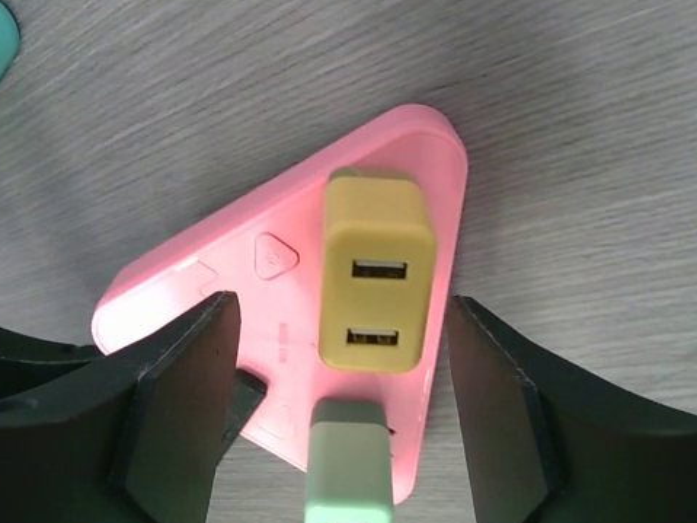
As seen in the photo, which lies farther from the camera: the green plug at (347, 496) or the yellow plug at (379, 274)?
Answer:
the green plug
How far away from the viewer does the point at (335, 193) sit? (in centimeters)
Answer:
about 14.7 centimeters
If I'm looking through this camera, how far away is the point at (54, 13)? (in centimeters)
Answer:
about 24.0 centimeters
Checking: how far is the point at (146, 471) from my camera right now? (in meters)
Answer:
about 0.084 meters
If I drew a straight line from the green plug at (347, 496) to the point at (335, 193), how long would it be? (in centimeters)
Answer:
about 8.7 centimeters
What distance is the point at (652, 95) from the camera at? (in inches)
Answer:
about 6.3 inches
